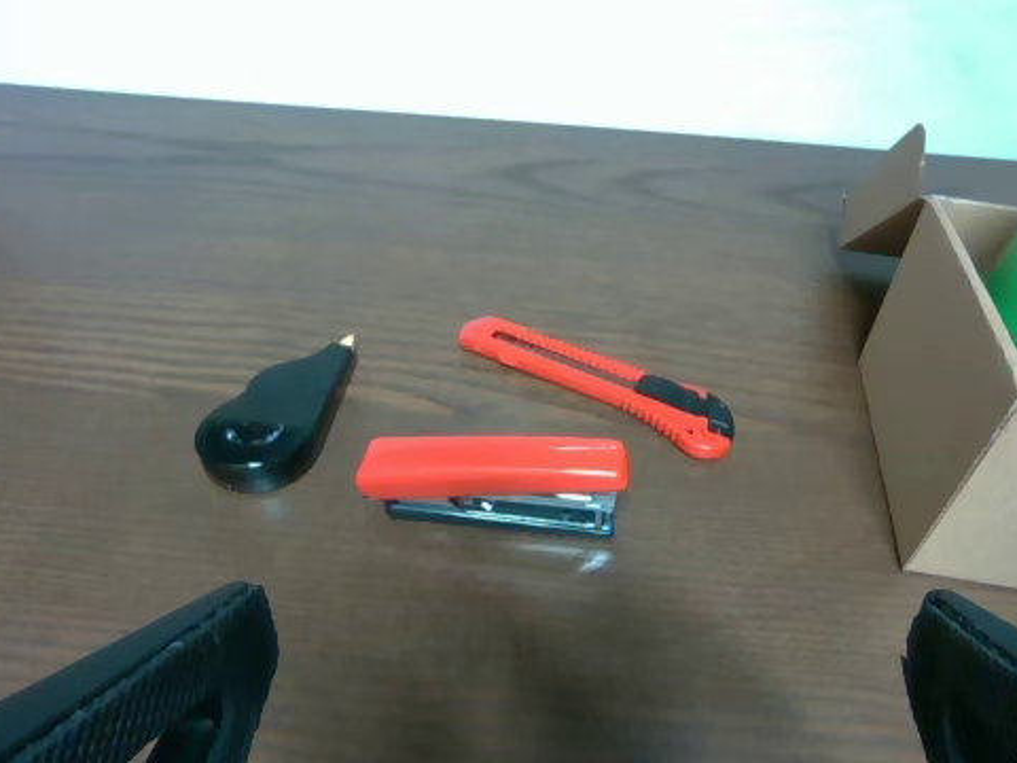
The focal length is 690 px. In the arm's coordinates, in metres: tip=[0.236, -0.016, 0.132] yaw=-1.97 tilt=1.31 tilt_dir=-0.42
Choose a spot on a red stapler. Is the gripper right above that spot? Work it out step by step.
Red stapler: at (501, 480)
Where the gripper would land: below the picture
Error right in the picture ≈ -0.024 m
Error up in the picture ≈ 0.118 m
Picture right, in the arm's axes = (cos(yaw), sin(yaw)) = (cos(-1.97), sin(-1.97)) = (-0.389, -0.921)
Picture up, in the arm's axes = (-sin(yaw), cos(yaw)) = (0.921, -0.389)
Move = error right * picture right + error up * picture up = -0.024 * (-0.389, -0.921) + 0.118 * (0.921, -0.389) = (0.118, -0.024) m
Target = tip + move = (0.236, -0.016) + (0.118, -0.024) = (0.354, -0.040) m
Length of the move = sqrt(0.118^2 + (-0.024)^2) = 0.120 m
Lined up (within 0.02 m)? 0.120 >= 0.02, so no
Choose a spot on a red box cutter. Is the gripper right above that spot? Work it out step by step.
Red box cutter: at (679, 410)
Where the gripper would land: below the picture
Error right in the picture ≈ 0.053 m
Error up in the picture ≈ 0.182 m
Picture right, in the arm's axes = (cos(yaw), sin(yaw)) = (cos(-1.97), sin(-1.97)) = (-0.389, -0.921)
Picture up, in the arm's axes = (-sin(yaw), cos(yaw)) = (0.921, -0.389)
Move = error right * picture right + error up * picture up = 0.053 * (-0.389, -0.921) + 0.182 * (0.921, -0.389) = (0.147, -0.120) m
Target = tip + move = (0.236, -0.016) + (0.147, -0.120) = (0.383, -0.136) m
Length of the move = sqrt(0.147^2 + (-0.120)^2) = 0.190 m
Lined up (within 0.02 m)? 0.190 >= 0.02, so no
